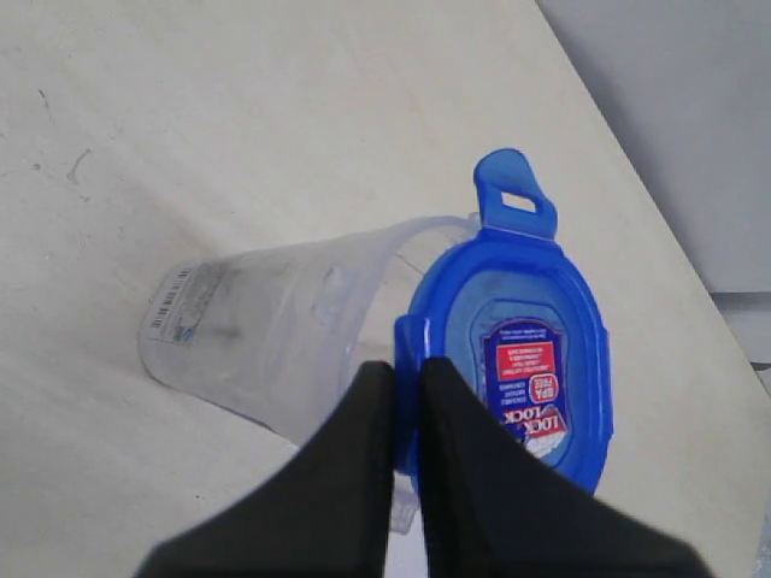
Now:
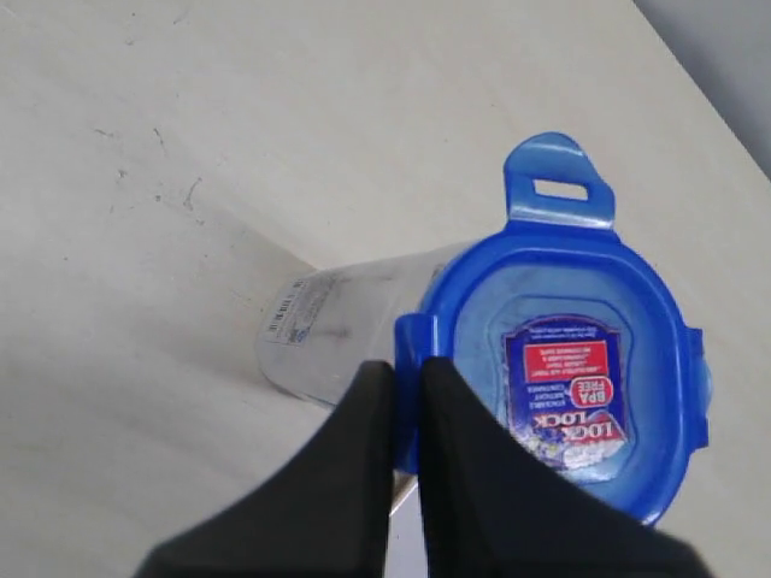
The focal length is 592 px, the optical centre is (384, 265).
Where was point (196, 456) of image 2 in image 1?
[62, 458]
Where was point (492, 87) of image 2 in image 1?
[410, 90]
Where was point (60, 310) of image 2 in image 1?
out of view
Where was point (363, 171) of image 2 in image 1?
[273, 161]
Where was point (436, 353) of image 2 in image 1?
moved
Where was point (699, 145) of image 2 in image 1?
[597, 169]
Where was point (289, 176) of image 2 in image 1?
[192, 158]
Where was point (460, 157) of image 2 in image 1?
[375, 156]
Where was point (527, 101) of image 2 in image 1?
[443, 109]
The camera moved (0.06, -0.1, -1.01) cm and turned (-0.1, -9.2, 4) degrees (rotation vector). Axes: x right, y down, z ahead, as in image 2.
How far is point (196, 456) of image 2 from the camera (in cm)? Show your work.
Same point in image 1: (62, 458)
Lens distortion: small
Without the rotation = (62, 458) rotated by (0.1, 9.2, -4) degrees = (189, 461)
Disparity in x = 189 - 196 = -7 px, too small to triangulate
Depth ≈ 28.7 cm
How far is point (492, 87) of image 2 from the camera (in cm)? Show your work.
Same point in image 1: (410, 90)
Lens distortion: small
Without the rotation = (410, 90) rotated by (0.1, 9.2, -4) degrees = (494, 81)
Disparity in y = 81 - 87 = -6 px, too small to triangulate
Depth ≈ 40.1 cm
